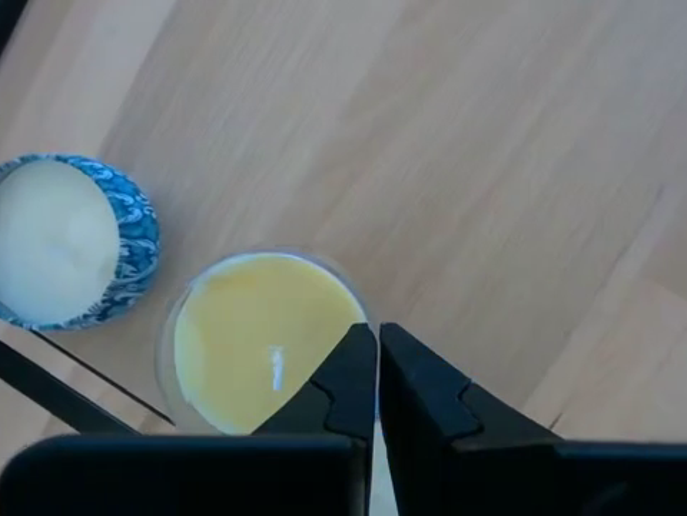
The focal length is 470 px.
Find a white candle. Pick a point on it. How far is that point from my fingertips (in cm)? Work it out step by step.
Where the fingertips would meet: pixel (372, 343), depth ≈ 11.0 cm
White candle: pixel (49, 241), depth ≈ 15.7 cm
Forward = object depth - fingertip depth = 15.7 - 11.0 = 4.7 cm
Right of the fingertips ≈ -10.5 cm
Down from the fingertips ≈ -2.6 cm
Straight-line distance = √(forward² + right² + down²) = √(4.7² + (-10.5)² + (-2.6)²) = 11.8 cm
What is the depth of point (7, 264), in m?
0.16
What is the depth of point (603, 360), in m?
0.32
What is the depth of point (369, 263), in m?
0.18
